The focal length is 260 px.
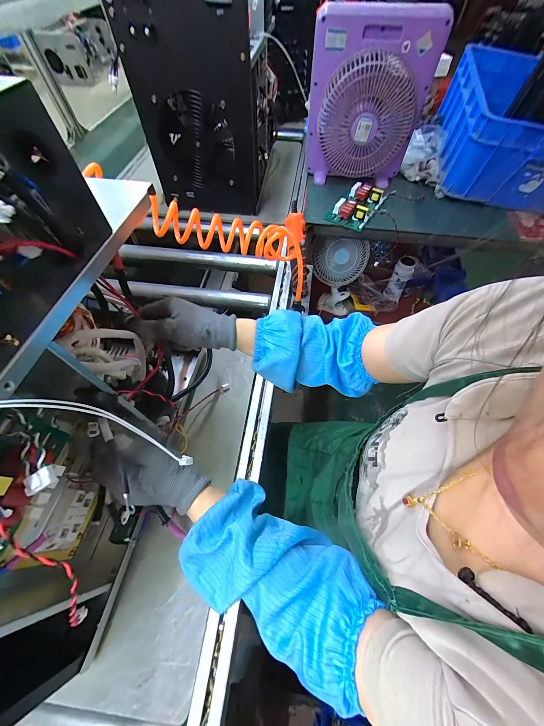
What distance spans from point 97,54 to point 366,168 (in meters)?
1.69

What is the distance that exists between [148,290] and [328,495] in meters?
0.64

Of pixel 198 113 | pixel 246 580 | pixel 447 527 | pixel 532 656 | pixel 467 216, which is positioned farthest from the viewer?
pixel 467 216

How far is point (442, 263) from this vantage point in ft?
3.79

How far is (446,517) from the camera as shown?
19.2 centimetres

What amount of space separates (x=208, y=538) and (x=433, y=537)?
221 millimetres

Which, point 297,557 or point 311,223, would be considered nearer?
point 297,557

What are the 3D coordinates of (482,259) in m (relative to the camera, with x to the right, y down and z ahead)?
(0.671, -0.322, 0.830)

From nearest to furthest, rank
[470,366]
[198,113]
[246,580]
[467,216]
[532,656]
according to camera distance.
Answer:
[532,656]
[470,366]
[246,580]
[198,113]
[467,216]

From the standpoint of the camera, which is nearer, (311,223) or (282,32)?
(311,223)

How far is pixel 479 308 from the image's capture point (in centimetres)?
22.1

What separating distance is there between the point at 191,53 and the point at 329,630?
964 mm

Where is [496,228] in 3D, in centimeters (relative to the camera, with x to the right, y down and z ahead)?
(66.4, -39.1, 77.4)

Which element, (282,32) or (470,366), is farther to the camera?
(282,32)

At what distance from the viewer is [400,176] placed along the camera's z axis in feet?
2.88

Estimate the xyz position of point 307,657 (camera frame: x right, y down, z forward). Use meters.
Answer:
(0.031, 0.257, 0.217)

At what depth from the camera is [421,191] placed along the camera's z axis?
0.84 metres

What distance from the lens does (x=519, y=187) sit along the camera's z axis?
759 mm

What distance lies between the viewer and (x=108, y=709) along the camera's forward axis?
314 millimetres

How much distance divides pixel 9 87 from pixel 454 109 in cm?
128.0

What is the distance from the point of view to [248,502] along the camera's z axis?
32.4 cm

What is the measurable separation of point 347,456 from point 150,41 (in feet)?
3.00

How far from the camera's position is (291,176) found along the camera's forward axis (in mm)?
1010
